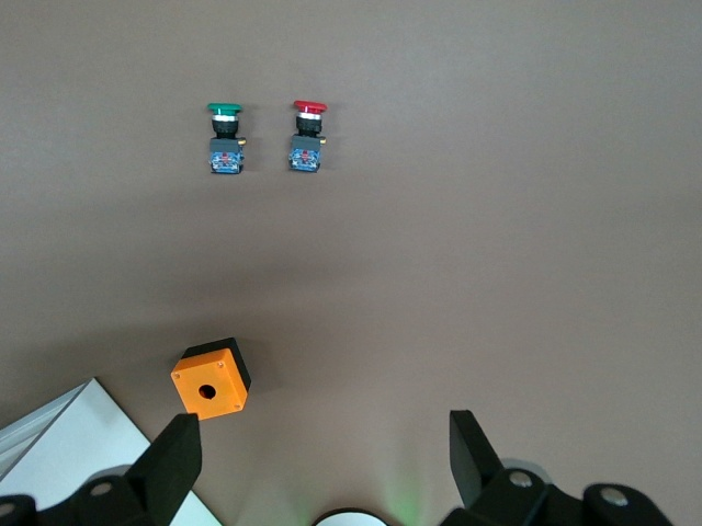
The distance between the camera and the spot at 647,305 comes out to 60 cm.
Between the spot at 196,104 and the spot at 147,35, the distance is 9 cm.
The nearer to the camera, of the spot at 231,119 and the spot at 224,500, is the spot at 231,119.
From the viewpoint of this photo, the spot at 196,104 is 50 cm away.
